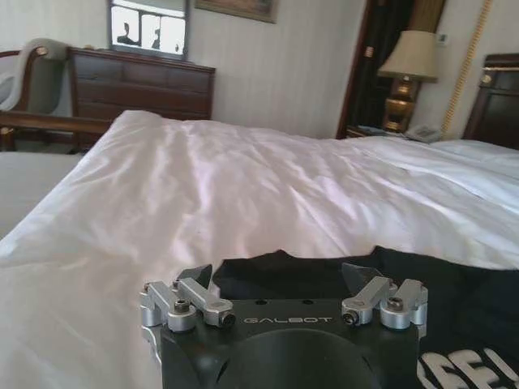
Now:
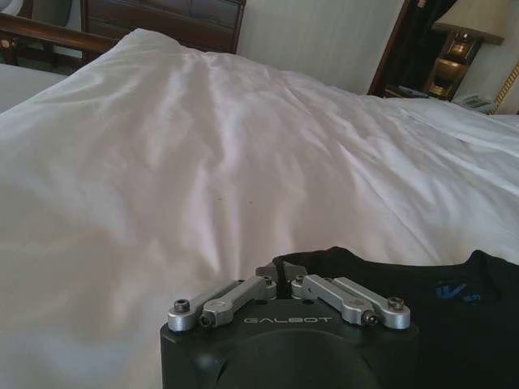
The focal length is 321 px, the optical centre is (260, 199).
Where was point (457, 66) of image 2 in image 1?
[405, 103]
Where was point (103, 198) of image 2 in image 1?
[125, 238]
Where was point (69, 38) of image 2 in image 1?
[68, 124]
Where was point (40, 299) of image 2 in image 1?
[105, 287]
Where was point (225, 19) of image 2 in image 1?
[198, 86]
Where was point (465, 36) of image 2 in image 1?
[405, 78]
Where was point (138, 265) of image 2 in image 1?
[151, 272]
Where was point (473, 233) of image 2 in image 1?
[382, 237]
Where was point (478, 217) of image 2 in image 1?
[389, 225]
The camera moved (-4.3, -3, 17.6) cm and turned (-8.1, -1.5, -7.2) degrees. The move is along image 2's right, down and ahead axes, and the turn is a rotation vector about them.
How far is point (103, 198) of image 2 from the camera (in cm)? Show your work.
Match in image 1: (125, 238)
Lens distortion: small
Without the rotation = (125, 238) rotated by (8.1, 1.5, 7.2) degrees = (134, 176)
Shift in x = 134 − 103 = 31 px
Pixels from centre = 134 − 260 = -126 px
Depth = (focal length × move right − pixels from centre × move ahead) / shift = (321 × (-4.3) − (-126) × 17.6) / 31 = (-1380.3 − (-2217.6)) / 31 = 837.3 / 31 = 27.0 cm
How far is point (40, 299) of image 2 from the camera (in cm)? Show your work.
Match in image 1: (105, 287)
Lens distortion: small
Without the rotation = (105, 287) rotated by (8.1, 1.5, 7.2) degrees = (112, 220)
Shift in y = 220 − 299 = -79 px
Pixels from centre = 220 − 199 = 21 px
Depth = (focal length × move down − pixels from centre × move ahead) / shift = (321 × (-3) − 21 × 17.6) / (-79) = (-963 − 369.6) / (-79) = -1332.6 / (-79) = 16.9 cm
